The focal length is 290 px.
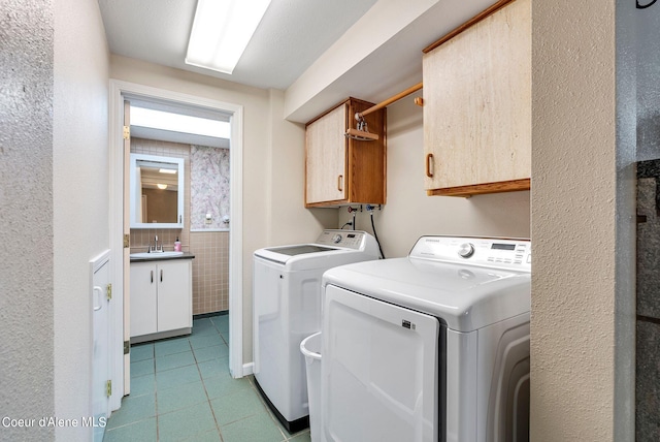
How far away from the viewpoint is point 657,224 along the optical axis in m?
0.55

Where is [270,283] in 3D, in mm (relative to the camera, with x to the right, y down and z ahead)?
(-386, 406, 1862)

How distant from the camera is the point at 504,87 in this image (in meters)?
1.08

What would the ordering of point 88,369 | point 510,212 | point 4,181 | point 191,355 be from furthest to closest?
point 191,355
point 510,212
point 88,369
point 4,181

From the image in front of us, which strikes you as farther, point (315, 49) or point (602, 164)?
point (315, 49)

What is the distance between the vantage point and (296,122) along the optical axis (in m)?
2.48

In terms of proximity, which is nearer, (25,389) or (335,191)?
(25,389)

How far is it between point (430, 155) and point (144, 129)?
3004mm

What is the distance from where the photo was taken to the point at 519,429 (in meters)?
0.86

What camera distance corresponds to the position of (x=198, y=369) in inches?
93.5

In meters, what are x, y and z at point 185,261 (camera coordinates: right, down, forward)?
(-1.55, 0.44, 3.07)

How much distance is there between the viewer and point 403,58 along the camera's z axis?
58.5 inches

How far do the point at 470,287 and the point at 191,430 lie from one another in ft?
5.93

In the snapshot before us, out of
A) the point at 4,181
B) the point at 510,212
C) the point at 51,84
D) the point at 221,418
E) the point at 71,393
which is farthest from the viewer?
the point at 221,418

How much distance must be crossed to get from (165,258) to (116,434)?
1604 mm

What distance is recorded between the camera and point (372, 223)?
2.25 m

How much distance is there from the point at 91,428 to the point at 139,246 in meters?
2.44

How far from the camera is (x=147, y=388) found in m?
2.09

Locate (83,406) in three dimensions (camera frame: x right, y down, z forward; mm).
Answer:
(-906, 679, 1051)

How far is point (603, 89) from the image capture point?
21.2 inches

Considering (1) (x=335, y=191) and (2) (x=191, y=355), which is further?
(2) (x=191, y=355)

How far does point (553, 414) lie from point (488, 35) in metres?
1.27

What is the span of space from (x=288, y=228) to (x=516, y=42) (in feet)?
6.17
